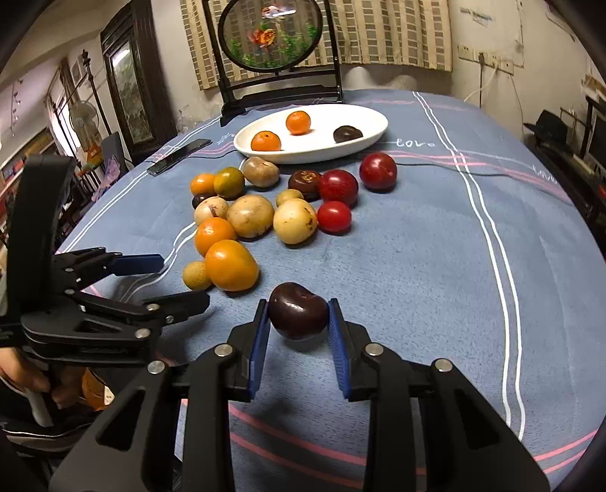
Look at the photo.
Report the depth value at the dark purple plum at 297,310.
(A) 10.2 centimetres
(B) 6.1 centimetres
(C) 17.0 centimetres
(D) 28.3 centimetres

A

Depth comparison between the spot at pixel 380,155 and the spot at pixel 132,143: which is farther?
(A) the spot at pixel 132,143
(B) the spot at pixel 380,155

A

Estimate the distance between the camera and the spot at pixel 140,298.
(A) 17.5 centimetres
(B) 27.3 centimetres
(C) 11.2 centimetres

A

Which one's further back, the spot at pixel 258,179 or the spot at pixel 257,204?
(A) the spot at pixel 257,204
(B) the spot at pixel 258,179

B

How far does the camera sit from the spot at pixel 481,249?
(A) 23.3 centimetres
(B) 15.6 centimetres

B

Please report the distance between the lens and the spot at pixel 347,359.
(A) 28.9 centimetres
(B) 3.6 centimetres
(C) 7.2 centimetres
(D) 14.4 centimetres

C

